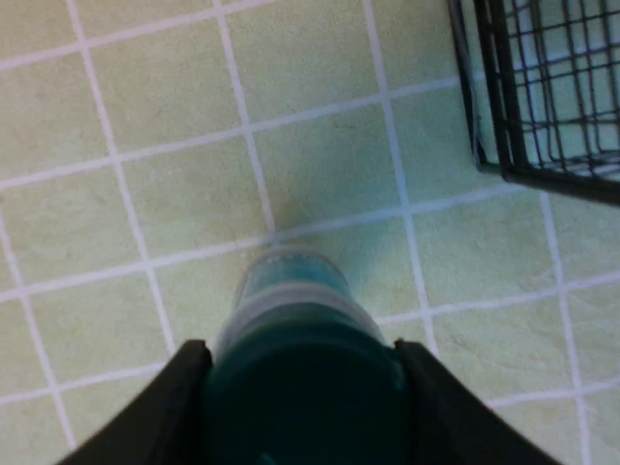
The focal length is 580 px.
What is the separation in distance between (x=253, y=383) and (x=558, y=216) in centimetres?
15.1

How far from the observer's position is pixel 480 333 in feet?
0.693

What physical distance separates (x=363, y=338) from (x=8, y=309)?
0.172 m

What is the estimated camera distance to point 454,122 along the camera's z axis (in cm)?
19.8

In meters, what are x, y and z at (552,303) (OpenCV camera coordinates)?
(0.085, 0.025, 0.209)

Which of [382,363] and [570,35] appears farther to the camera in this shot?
[570,35]

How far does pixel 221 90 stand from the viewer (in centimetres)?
19.8

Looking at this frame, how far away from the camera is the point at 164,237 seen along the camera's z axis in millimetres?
208

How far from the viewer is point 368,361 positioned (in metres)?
0.089

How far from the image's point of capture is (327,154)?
20.1cm

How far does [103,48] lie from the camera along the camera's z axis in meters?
0.196

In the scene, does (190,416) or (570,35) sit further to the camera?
(570,35)

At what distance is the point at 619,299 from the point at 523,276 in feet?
0.112

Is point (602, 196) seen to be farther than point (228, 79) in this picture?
No

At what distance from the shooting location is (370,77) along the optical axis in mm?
196

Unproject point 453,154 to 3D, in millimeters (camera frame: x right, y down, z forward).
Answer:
(48, -27, 200)

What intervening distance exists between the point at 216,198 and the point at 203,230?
1.3 cm
